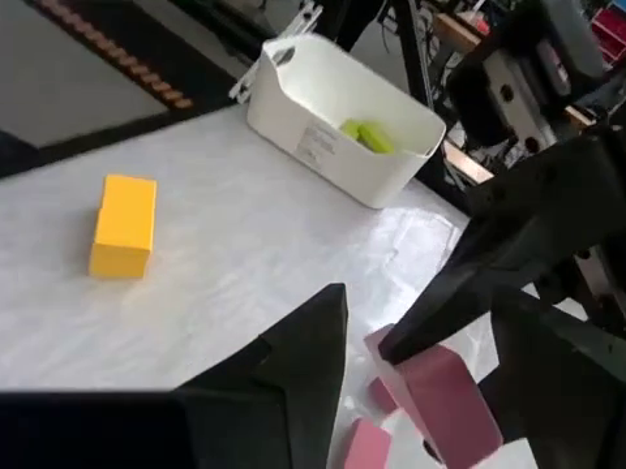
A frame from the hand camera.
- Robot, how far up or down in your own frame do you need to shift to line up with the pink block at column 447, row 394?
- You need 1.8 cm down.
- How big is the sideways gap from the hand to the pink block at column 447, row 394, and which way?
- It comes to 0.8 cm right.
